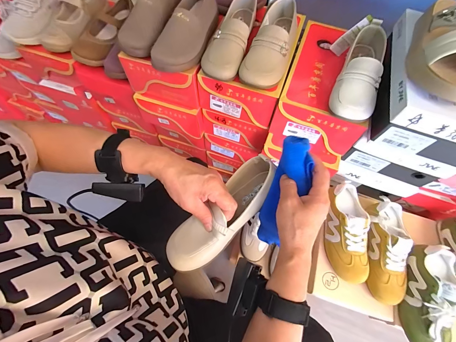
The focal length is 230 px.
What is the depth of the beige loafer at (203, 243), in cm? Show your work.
Edges: (171, 266), (275, 166)
True span across the line of sight ≈ 23.5 cm
Span in the image = √((275 − 171)² + (266 − 166)²) = 144 px
Distance = focal length × true span / span in the image = 230 × 23.5 / 144 = 37.5 cm
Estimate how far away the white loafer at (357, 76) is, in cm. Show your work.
Edges: (373, 18), (348, 120)
True span across the line of sight ≈ 21.0 cm
Span in the image = √((373 − 348)² + (120 − 18)²) = 105 px
Distance = focal length × true span / span in the image = 230 × 21.0 / 105 = 46.0 cm
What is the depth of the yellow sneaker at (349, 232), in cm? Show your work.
Edges: (348, 183), (347, 281)
True span across the line of sight ≈ 23.6 cm
Span in the image = √((348 − 347)² + (281 − 183)²) = 98 px
Distance = focal length × true span / span in the image = 230 × 23.6 / 98 = 55.4 cm
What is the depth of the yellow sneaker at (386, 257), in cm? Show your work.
Edges: (389, 199), (389, 305)
True span across the line of sight ≈ 24.7 cm
Span in the image = 305 − 199 = 106 px
Distance = focal length × true span / span in the image = 230 × 24.7 / 106 = 53.6 cm
